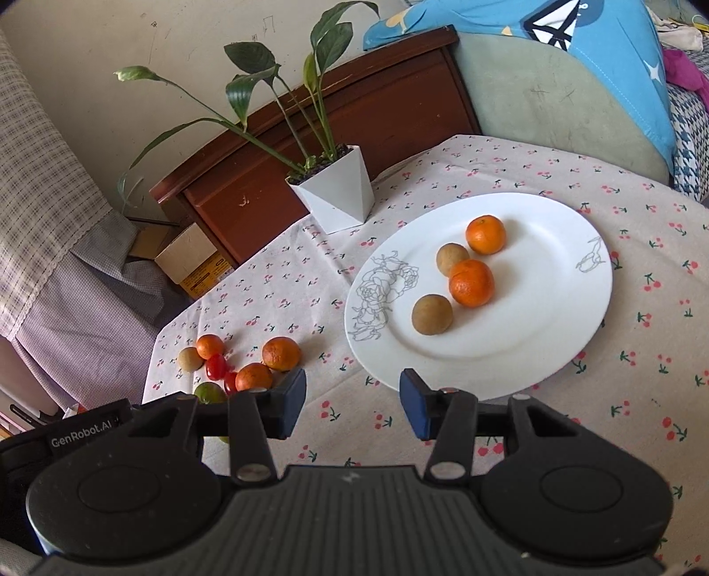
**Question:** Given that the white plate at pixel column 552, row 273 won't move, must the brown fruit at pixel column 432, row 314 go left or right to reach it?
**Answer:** Right.

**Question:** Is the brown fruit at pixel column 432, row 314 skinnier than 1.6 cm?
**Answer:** No.

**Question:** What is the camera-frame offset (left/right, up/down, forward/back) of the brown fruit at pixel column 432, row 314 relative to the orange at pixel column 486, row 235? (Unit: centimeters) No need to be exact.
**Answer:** 5 cm left, 6 cm down, 2 cm back.

